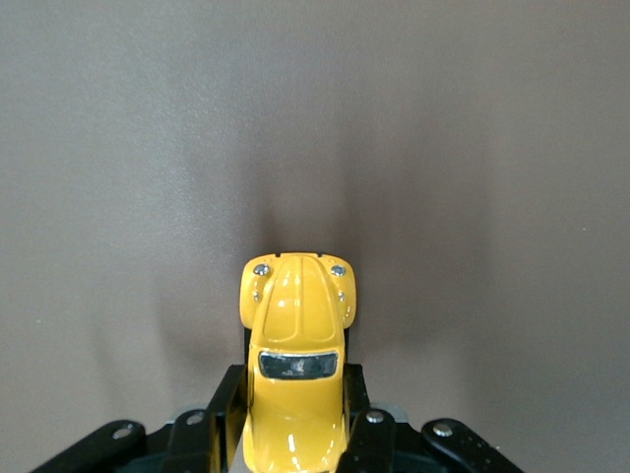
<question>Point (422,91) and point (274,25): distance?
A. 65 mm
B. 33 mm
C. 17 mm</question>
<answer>A.</answer>
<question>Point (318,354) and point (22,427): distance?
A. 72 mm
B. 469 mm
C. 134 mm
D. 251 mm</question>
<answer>C.</answer>
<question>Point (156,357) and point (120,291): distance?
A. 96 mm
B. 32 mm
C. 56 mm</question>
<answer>B.</answer>
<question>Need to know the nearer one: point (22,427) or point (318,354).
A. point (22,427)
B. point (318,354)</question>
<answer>B.</answer>
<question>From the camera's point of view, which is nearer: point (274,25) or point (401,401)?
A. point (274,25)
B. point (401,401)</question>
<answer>A.</answer>
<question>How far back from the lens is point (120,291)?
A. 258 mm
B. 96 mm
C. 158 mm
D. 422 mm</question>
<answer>C.</answer>
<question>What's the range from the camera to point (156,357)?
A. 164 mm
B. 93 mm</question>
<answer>A.</answer>
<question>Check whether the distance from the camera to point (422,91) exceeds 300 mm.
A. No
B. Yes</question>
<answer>A.</answer>
